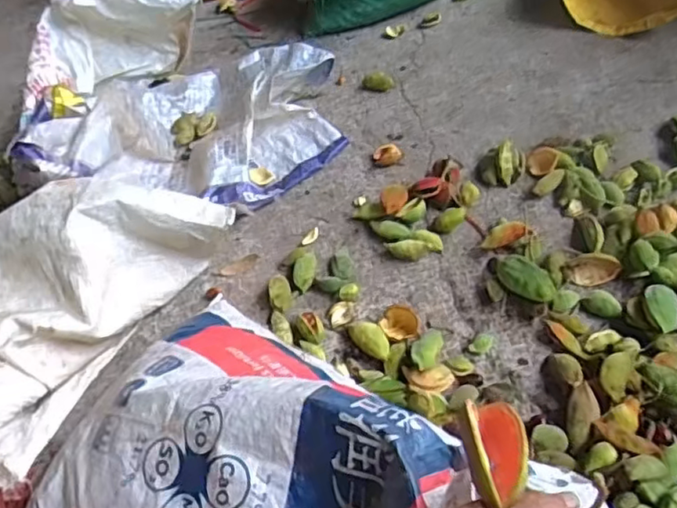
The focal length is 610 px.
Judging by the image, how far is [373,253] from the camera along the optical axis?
1143mm

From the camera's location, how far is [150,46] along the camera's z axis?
151.2 centimetres

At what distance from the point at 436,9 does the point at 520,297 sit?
102.7 centimetres

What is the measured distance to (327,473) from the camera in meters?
0.63

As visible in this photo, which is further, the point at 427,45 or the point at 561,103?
the point at 427,45

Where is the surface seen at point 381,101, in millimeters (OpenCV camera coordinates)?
(105, -371, 1461)

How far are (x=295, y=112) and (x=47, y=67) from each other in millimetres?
585

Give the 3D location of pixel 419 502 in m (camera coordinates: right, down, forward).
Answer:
(0.070, 0.214, 0.547)

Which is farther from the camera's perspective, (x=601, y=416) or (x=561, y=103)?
(x=561, y=103)

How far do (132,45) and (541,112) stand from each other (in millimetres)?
1011

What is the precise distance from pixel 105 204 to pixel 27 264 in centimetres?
17.1

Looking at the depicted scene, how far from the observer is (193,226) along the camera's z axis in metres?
1.05

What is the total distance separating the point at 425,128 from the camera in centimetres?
137.1

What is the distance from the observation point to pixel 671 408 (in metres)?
0.86

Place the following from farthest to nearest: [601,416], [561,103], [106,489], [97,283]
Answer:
[561,103]
[97,283]
[601,416]
[106,489]

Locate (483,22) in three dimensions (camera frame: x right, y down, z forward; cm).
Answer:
(39.8, -63.9, 165.0)

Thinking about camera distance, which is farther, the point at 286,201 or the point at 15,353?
the point at 286,201

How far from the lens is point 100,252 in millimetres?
998

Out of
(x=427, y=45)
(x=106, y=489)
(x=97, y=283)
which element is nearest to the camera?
(x=106, y=489)

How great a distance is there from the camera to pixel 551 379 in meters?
0.94

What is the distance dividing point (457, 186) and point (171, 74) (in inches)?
34.24

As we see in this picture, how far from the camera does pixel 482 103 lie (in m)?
1.43

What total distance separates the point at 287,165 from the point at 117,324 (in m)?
0.51
